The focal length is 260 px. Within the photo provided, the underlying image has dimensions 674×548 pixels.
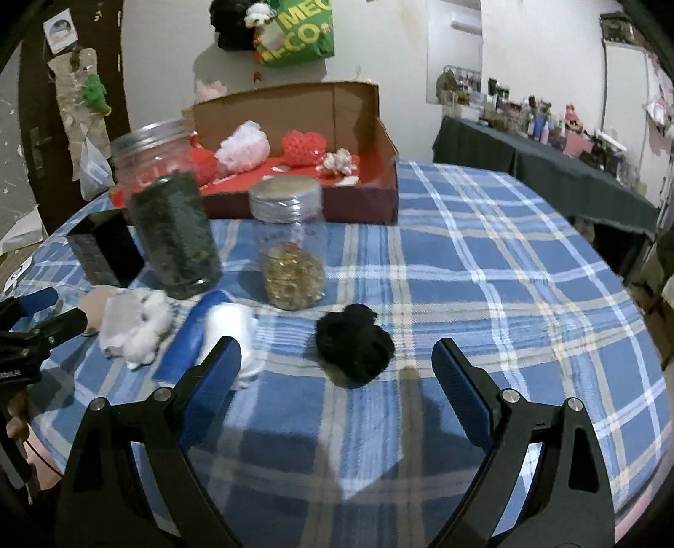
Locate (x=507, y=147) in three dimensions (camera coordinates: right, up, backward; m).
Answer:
(0.494, 0.346, -0.562)

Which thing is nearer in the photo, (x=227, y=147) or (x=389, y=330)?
(x=389, y=330)

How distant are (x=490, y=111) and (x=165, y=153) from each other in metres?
1.28

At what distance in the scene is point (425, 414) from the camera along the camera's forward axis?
0.359 feet

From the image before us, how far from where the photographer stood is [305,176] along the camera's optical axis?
0.15 meters

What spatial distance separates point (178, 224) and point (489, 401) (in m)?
0.18

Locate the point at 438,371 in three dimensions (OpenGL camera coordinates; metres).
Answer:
(0.046, -0.045, -0.102)

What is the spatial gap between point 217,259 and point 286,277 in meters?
0.07

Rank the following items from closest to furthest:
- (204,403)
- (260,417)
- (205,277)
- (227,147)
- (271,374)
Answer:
(204,403), (260,417), (271,374), (205,277), (227,147)

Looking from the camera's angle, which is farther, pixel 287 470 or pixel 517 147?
pixel 517 147

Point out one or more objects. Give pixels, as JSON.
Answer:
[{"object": "dark side table", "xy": [548, 165]}]

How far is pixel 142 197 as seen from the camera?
0.409ft

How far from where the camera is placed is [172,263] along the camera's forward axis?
0.513ft

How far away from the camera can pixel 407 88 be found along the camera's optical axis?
39.09 inches

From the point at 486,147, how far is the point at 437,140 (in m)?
0.52

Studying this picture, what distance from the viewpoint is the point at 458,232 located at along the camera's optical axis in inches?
9.40

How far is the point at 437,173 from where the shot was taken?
0.39 meters

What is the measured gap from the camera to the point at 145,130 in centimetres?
10.3
